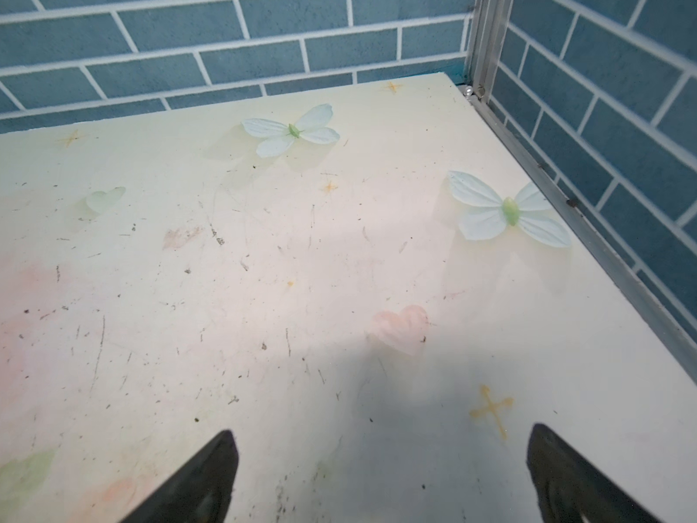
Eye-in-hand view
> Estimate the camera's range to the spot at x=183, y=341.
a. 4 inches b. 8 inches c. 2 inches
b
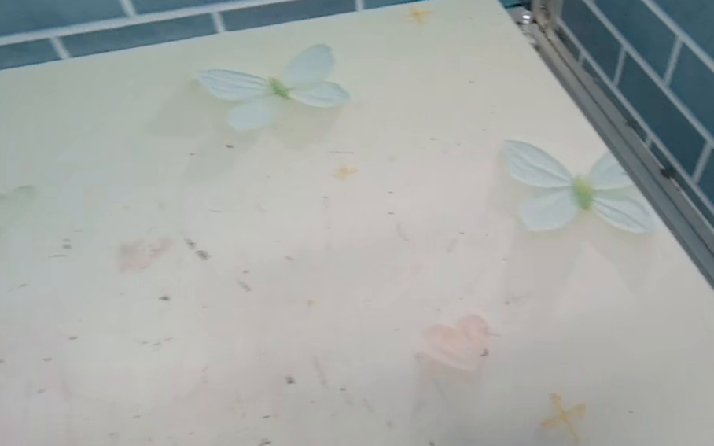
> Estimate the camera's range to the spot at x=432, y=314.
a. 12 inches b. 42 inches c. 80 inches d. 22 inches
a
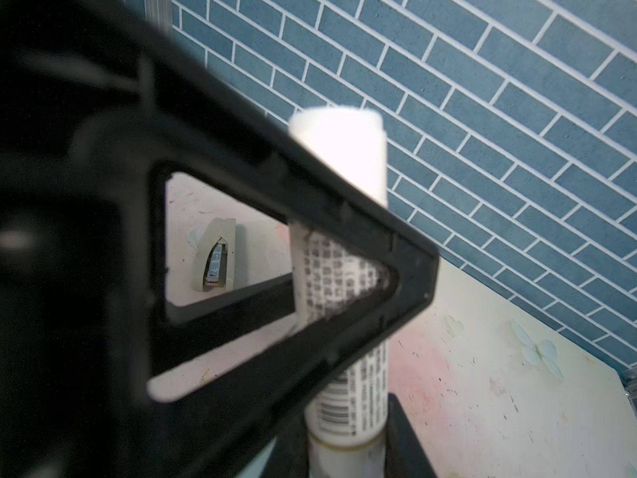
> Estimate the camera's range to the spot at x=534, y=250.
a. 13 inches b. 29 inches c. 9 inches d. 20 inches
d
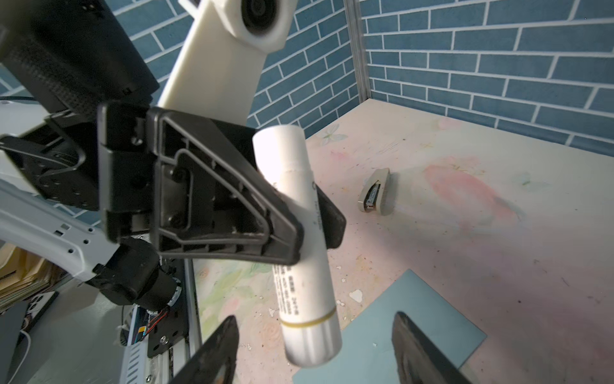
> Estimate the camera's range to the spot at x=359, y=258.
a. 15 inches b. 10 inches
a
